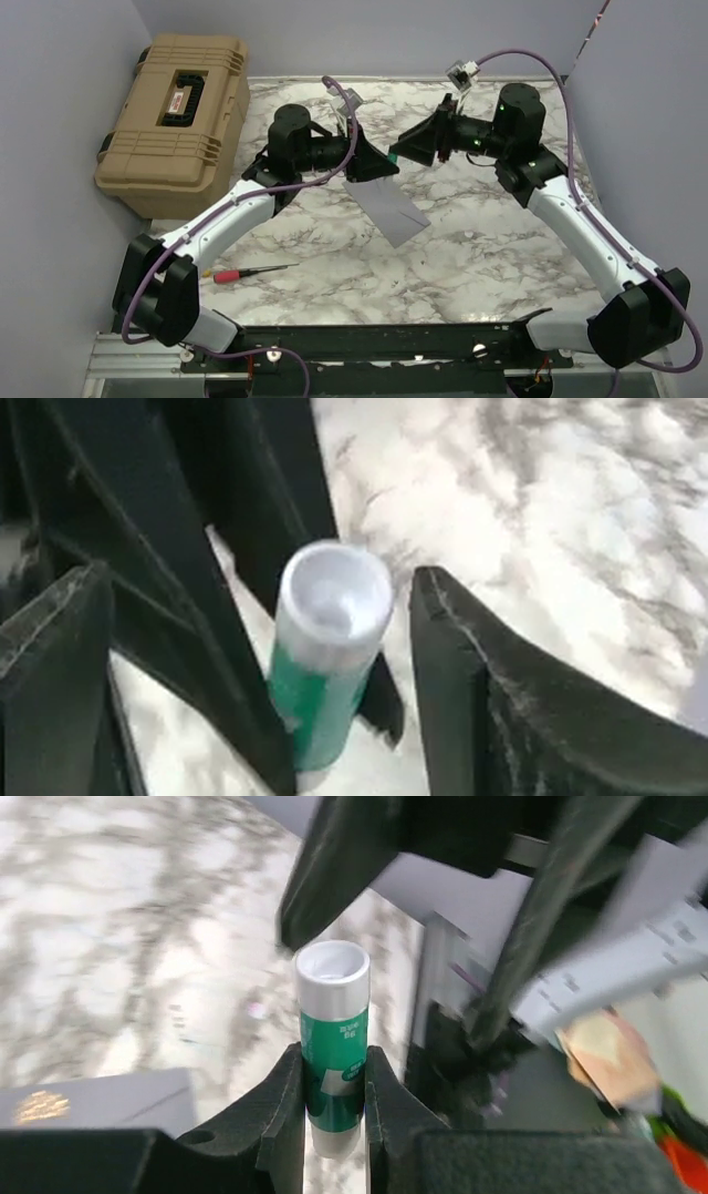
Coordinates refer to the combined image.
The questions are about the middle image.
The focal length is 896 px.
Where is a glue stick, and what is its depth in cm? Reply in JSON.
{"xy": [326, 656], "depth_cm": 15.2}
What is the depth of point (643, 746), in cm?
7.3
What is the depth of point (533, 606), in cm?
47.3
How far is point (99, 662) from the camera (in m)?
0.136
